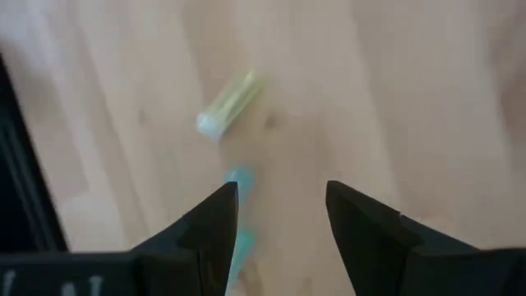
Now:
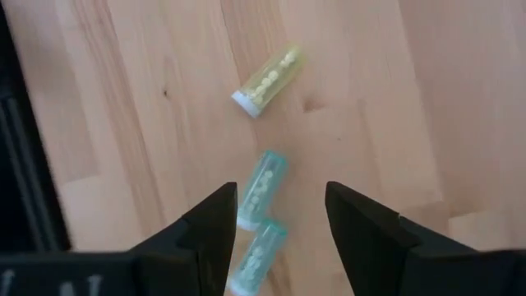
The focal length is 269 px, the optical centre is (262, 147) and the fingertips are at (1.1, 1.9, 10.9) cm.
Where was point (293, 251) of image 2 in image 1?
[263, 258]
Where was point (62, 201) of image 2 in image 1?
[58, 212]
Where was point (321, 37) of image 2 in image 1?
[277, 60]
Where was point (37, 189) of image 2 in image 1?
[35, 199]
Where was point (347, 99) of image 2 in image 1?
[304, 116]
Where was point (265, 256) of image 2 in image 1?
[234, 263]
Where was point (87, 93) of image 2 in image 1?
[74, 121]
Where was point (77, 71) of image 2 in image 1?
[65, 103]
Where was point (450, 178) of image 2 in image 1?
[405, 187]
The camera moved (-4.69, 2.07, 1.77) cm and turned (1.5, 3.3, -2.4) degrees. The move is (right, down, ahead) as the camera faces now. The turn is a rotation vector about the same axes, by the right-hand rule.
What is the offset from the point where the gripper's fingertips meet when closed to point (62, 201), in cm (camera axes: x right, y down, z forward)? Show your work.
Match in image 1: (58, 212)
Lens distortion: small
Corrected for the turn = (58, 212) rotated by (-1.5, -3.3, 2.4) degrees = (28, 213)
Shift in x = 28 − 62 = -34 px
Pixels from centre = 28 − 262 = -234 px
Depth = (focal length × move right − pixels from centre × move ahead) ÷ shift = (269 × (-4.69) − (-234) × 1.77) ÷ (-34) = (-1261.61 − (-414.18)) ÷ (-34) = -847.43 ÷ (-34) = 24.9 cm
Right of the camera ≈ -18.7 cm
Down from the camera ≈ 5.1 cm
From the fingertips = (right, down, depth) − fingertips = (-18.7, 5.1, 24.9) − (1.1, 1.9, 10.9) = (-19.8, 3.2, 14.0) cm
Would closing now pinch that exact spot? no
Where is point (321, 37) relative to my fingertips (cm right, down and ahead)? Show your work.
Match in image 1: (277, 60)
Lens distortion: small
Corrected for the turn = (277, 60) rotated by (-1.5, -3.3, 2.4) degrees = (265, 68)
Shift in x = 265 − 321 = -56 px
Pixels from centre = 265 − 262 = 3 px
Depth = (focal length × move right − pixels from centre × move ahead) ÷ shift = (269 × (-4.69) − 3 × 1.77) ÷ (-56) = (-1261.61 − 5.31) ÷ (-56) = -1266.92 ÷ (-56) = 22.6 cm
Right of the camera = (x − centre x) × depth ÷ focal length = (321 − 262) × 22.6 ÷ 269 = 5.0 cm
Down from the camera = (y − centre y) × depth ÷ focal length = (37 − 147) × 22.6 ÷ 269 = -9.2 cm
From the fingertips = (right, down, depth) − fingertips = (5.0, -9.2, 22.6) − (1.1, 1.9, 10.9) = (3.9, -11.1, 11.7) cm
Would closing now pinch that exact spot? no
